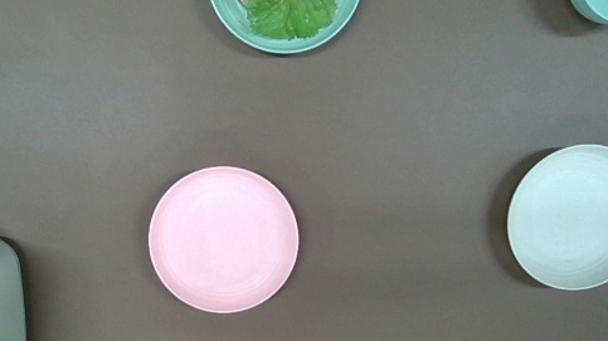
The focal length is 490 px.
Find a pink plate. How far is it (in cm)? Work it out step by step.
Pixel: (223, 228)
Opposite edges: (149, 239), (297, 239)
Span in the image = 297 − 149 = 148 px
Real span ≈ 19.8 cm
Distance = focal length × real span ÷ span in the image = 490 × 19.8 ÷ 148 = 65.6 cm
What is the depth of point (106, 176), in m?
0.655
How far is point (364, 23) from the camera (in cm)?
62.7
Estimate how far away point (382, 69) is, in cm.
63.6
